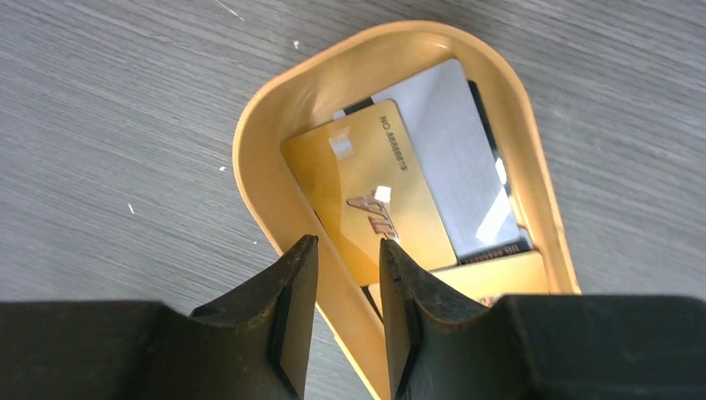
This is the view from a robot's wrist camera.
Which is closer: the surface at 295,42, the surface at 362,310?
The surface at 295,42, by the look of it.
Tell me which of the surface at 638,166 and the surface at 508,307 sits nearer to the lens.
Closer: the surface at 508,307
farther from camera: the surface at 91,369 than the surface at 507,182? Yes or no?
No
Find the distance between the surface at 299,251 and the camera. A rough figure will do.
It's about 12 centimetres away.
